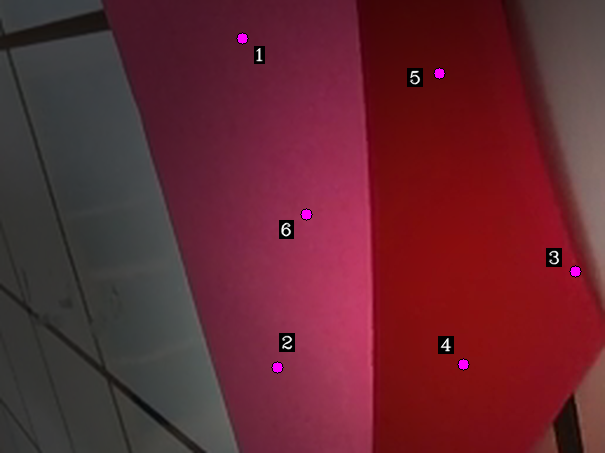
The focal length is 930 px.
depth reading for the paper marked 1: 4.6 inches
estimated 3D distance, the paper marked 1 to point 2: 2.2 inches
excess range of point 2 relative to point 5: 2.7 inches
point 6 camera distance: 4.6 inches
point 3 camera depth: 3.3 inches
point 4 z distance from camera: 3.3 inches
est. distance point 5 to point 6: 1.7 inches
